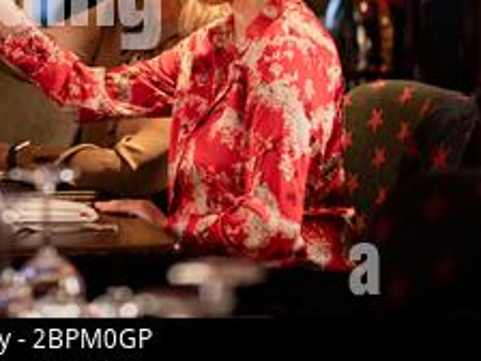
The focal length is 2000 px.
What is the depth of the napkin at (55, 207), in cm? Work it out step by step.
Endpoints: (0, 212), (96, 212)
Actual size: about 17.5 cm
Apparent size = 96 - 0 = 96 px
Depth = focal length * actual size / apparent size = 2000 * 17.5 / 96 = 364.6 cm
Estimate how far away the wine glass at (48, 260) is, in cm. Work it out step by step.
Endpoints: (49, 167), (51, 313)
Actual size: about 16.5 cm
Apparent size = sqrt((51 - 49)^2 + (313 - 167)^2) = 146 px
Depth = focal length * actual size / apparent size = 2000 * 16.5 / 146 = 226.0 cm
